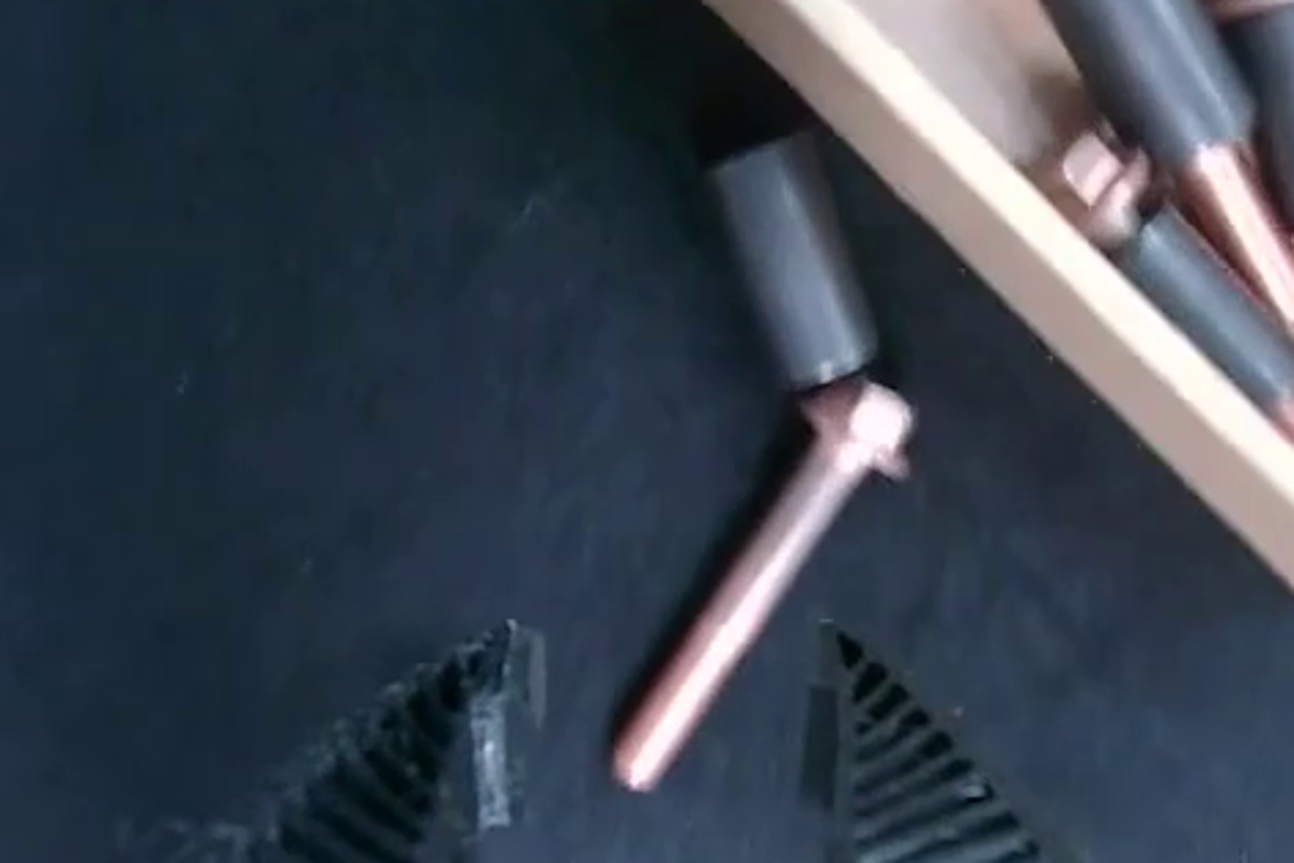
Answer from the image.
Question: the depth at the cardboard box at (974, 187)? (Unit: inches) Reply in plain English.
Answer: The estimated depth of the cardboard box at (974, 187) from the camera is 6.1 in.

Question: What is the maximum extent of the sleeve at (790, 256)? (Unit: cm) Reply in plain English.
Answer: At its longest, the sleeve at (790, 256) measures roughly 3.8 cm.

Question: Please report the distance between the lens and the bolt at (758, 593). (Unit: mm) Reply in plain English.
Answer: From the lens, the bolt at (758, 593) is about 204 mm away.

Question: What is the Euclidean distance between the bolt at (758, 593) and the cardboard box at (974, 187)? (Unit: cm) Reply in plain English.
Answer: Going straight from the bolt at (758, 593) to the cardboard box at (974, 187) covers 7.7 cm.

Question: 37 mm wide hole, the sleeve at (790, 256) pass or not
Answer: Yes.

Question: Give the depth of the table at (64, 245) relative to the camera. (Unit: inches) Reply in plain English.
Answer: In this image, the depth of the table at (64, 245) is roughly 7.8 in.

